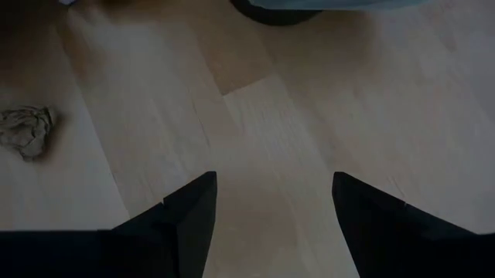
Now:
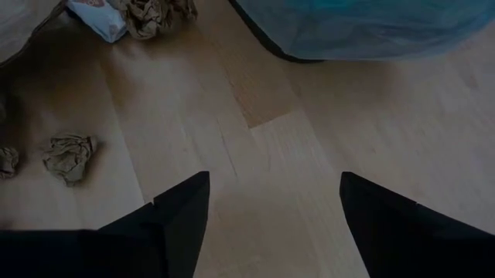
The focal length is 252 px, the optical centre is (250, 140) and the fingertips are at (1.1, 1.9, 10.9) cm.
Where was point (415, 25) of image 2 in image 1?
out of view
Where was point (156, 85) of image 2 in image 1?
[120, 51]
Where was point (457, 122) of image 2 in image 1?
[435, 87]
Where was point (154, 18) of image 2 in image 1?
out of view
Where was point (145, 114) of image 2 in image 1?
[110, 83]
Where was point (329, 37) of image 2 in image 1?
out of view
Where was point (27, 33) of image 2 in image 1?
out of view
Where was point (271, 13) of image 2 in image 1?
out of view
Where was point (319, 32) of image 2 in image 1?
out of view
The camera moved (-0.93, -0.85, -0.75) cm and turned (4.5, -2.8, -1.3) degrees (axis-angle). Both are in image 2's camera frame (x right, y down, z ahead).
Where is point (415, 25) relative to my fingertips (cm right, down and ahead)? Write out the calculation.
Same point in image 1: out of view, so can't triangulate
Depth by eye ~ 10.2 cm
Right of the camera = (x - centre x) * depth / focal length = (415 - 250) * 10.2 / 252 = 6.7 cm
Down from the camera = (y - centre y) * depth / focal length = (25 - 140) * 10.2 / 252 = -4.7 cm
Offset = (right, down, depth) - fingertips = (6.7, -4.7, 10.2) - (1.1, 1.9, 10.9) = (5.6, -6.6, -0.7) cm
Between the fingers? no
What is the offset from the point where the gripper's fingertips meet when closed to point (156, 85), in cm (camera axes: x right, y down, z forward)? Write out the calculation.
Same point in image 1: (120, 51)
Lens distortion: small
Corrected for the turn = (120, 51) rotated by (-4.5, 2.8, 1.3) degrees = (140, 72)
Shift in x = 140 - 156 = -16 px
Pixels from centre = 140 - 250 = -110 px
Depth = (focal length * move right - pixels from centre * move ahead) / shift = (252 * (-0.93) - (-110) * (-0.75)) / (-16) = (-234.36 - 82.5) / (-16) = -316.86 / (-16) = 19.8 cm
Right of the camera = (x - centre x) * depth / focal length = (156 - 250) * 19.8 / 252 = -7.4 cm
Down from the camera = (y - centre y) * depth / focal length = (85 - 140) * 19.8 / 252 = -4.3 cm
Offset = (right, down, depth) - fingertips = (-7.4, -4.3, 19.8) - (1.1, 1.9, 10.9) = (-8.5, -6.2, 8.9) cm
Between the fingers? no
